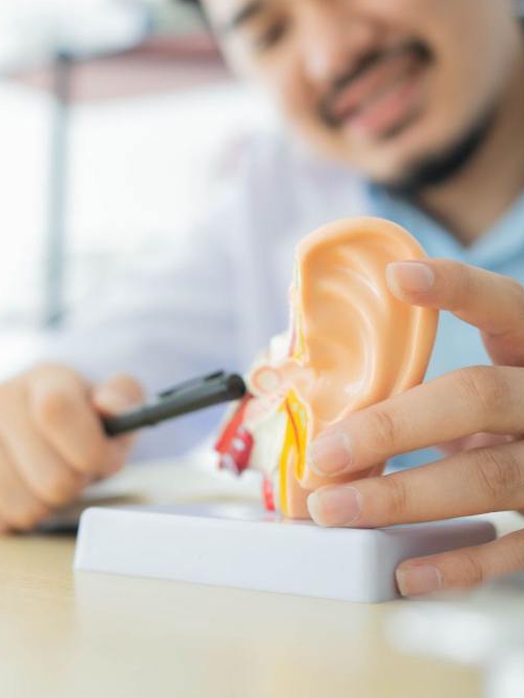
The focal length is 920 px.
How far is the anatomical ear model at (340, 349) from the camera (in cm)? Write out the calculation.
Edge pixels: (397, 224), (277, 512)
Real size ≈ 15.4 cm
Size in pixels = √((397 - 277)² + (512 - 224)²) = 312 px
Distance = focal length · real size / size in pixels = 920 · 15.4 / 312 = 45.4 cm
